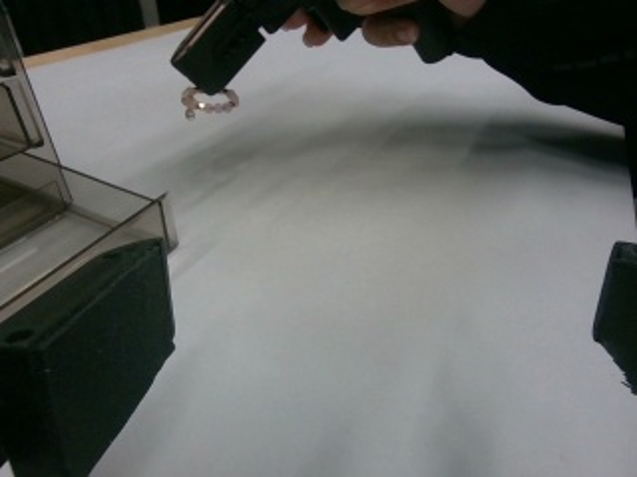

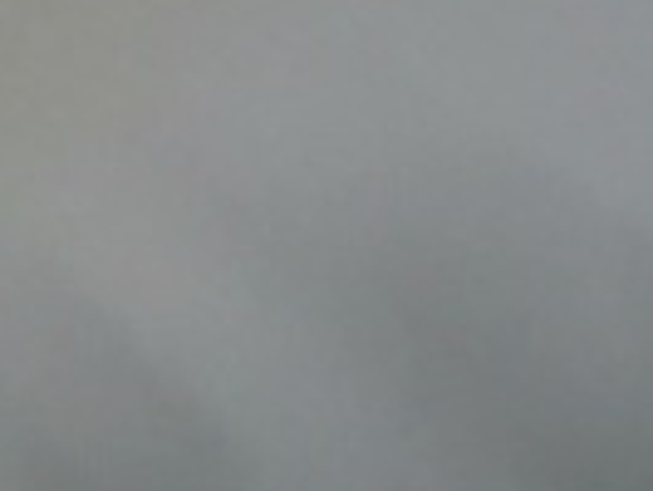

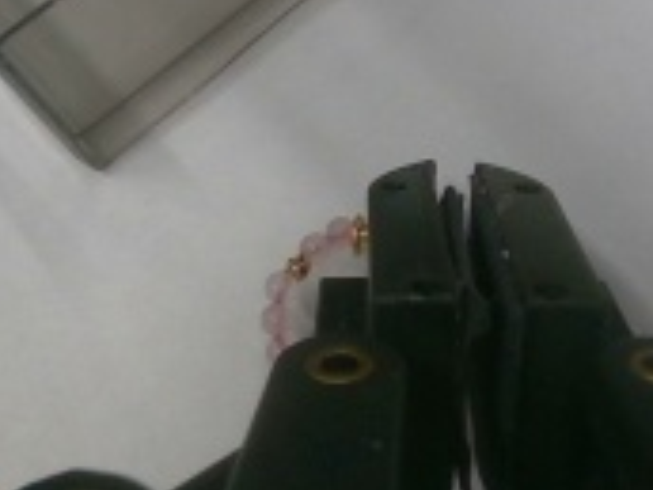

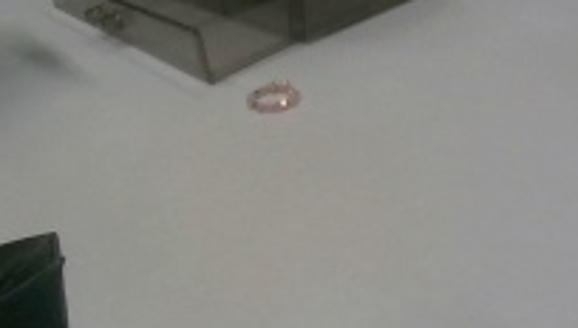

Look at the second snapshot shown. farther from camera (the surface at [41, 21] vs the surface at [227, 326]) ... surface at [41, 21]
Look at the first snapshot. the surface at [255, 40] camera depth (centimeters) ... 20.7
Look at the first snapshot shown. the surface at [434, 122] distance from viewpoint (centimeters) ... 35.1
